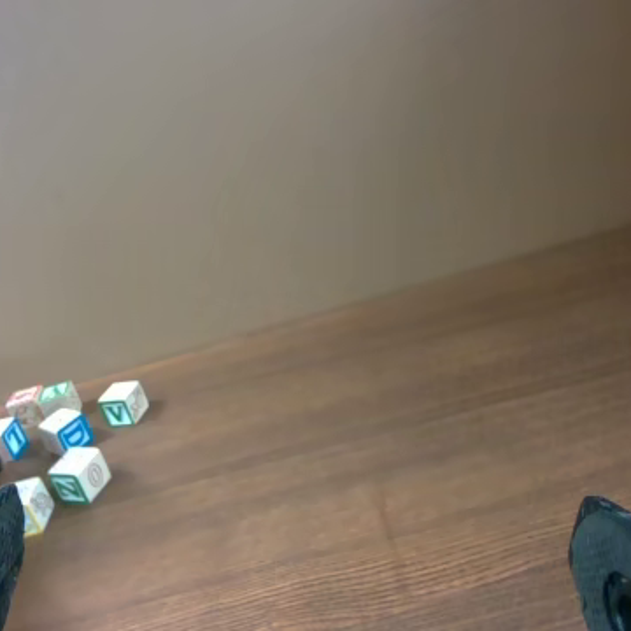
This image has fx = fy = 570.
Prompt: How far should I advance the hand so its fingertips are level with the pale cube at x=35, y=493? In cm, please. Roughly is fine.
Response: 25 centimetres

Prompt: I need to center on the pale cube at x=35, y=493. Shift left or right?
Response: left

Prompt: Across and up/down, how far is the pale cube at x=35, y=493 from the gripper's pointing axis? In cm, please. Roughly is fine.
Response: left 19 centimetres, down 22 centimetres

